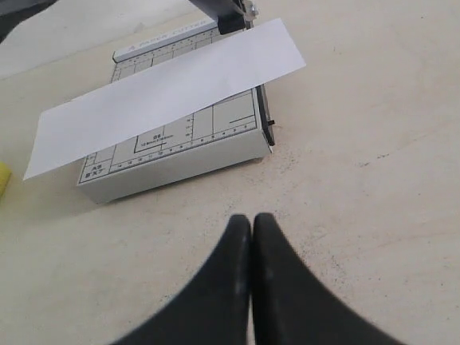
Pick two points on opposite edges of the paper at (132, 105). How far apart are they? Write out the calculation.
Actual size ≈ 30.0 cm
Edges: (34, 145), (292, 42)
Size in pixels = √((292 − 34)² + (145 − 42)²) = 278 px
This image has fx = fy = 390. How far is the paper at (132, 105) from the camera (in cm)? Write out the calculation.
Depth = focal length × actual size / size in pixels = 390 × 30.0 / 278 = 42.1 cm
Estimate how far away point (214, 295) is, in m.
0.074
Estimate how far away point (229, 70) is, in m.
0.409
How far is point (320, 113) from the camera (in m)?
0.375
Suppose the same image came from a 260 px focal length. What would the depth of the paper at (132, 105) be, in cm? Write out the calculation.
Depth = focal length × actual size / size in pixels = 260 × 30.0 / 278 = 28.1 cm
